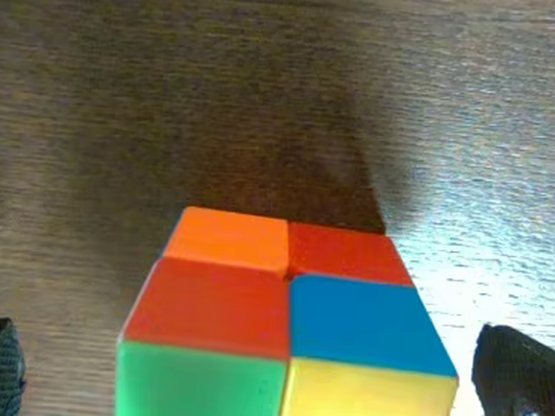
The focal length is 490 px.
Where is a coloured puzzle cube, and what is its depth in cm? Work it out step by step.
Location: (280, 343)
Edge pixels: (126, 323), (431, 323)
Size in the image = 431 - 126 = 305 px
Real size ≈ 4.9 cm
Distance from the camera = focal length · real size / size in the image = 490 · 4.9 / 305 = 7.9 cm
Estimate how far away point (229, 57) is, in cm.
10.5
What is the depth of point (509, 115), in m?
0.11
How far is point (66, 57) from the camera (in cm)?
10.6
